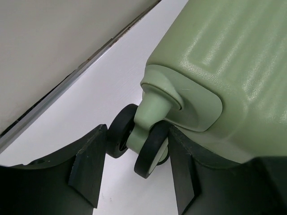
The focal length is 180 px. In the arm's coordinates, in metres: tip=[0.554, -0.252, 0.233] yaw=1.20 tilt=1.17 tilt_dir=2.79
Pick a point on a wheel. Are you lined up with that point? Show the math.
Wheel: at (150, 150)
Spot straight below the gripper: (138, 129)
Gap right in the picture ~ 0.011 m
Gap up in the picture ~ -0.018 m
Picture right, in the arm's axes = (cos(yaw), sin(yaw)) = (cos(1.20), sin(1.20)) = (0.362, 0.932)
Picture up, in the arm's axes = (-sin(yaw), cos(yaw)) = (-0.932, 0.362)
Move = gap right * picture right + gap up * picture up = 0.011 * (0.362, 0.932) + (-0.018) * (-0.932, 0.362) = (0.021, 0.004) m
New position = tip + move = (0.554, -0.252) + (0.021, 0.004) = (0.575, -0.248) m
Distance to move = sqrt(0.021**2 + 0.004**2) = 0.021 m
Lined up (within 0.02 m)? 0.021 >= 0.02, so no
